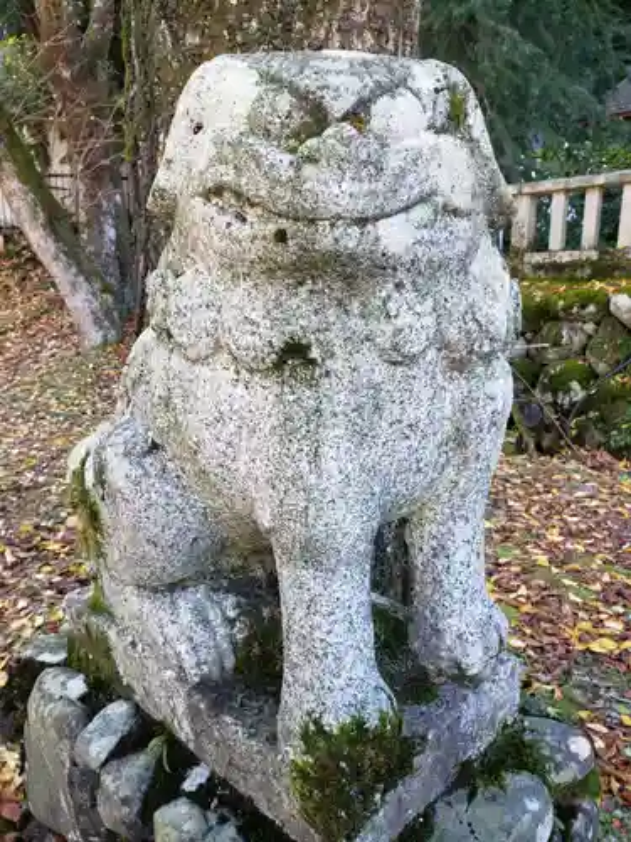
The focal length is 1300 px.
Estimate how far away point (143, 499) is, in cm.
143.7
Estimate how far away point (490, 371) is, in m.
1.396
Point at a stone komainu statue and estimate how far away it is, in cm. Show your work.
Pixel: (310, 379)
Opposite edges: (280, 738), (350, 56)
Apparent size = sqrt((350 - 280)^2 + (738 - 56)^2) = 686 px
Real size ≈ 70.0 cm
Depth = focal length * real size / apparent size = 1300 * 70.0 / 686 = 132.7 cm
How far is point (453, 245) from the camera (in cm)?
129.3
